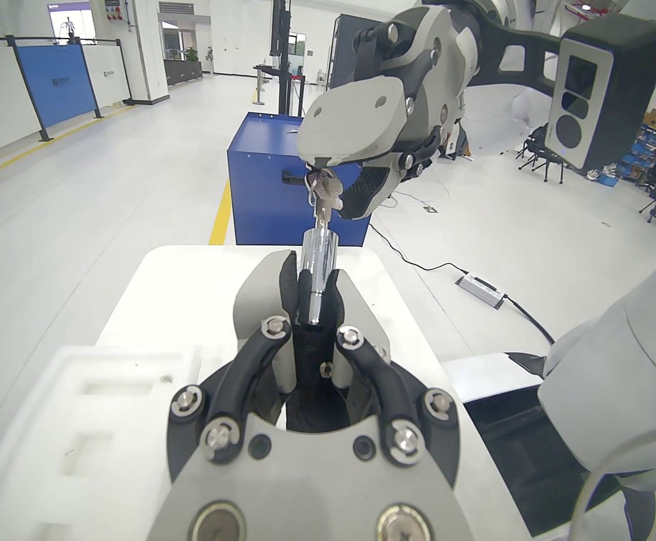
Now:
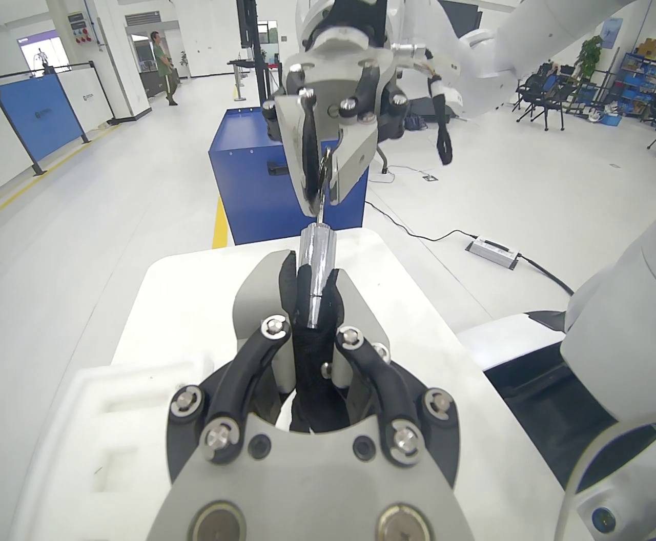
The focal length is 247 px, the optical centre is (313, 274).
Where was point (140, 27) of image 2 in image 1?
[172, 16]
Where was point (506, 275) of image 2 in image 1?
[491, 313]
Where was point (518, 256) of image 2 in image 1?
[505, 297]
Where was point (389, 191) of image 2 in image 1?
[390, 216]
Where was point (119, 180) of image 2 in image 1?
[126, 160]
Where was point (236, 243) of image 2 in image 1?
[237, 242]
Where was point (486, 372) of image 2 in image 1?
[465, 404]
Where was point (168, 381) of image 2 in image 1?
[154, 371]
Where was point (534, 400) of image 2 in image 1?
[505, 439]
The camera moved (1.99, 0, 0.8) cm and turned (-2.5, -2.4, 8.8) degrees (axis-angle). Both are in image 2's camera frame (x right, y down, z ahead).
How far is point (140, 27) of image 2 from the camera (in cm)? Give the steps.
In image 1: (172, 16)
Lens distortion: too large to triangulate
Estimated depth: about 475.8 cm
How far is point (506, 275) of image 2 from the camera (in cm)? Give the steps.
In image 1: (491, 313)
Lens distortion: too large to triangulate
Estimated depth: about 140.6 cm
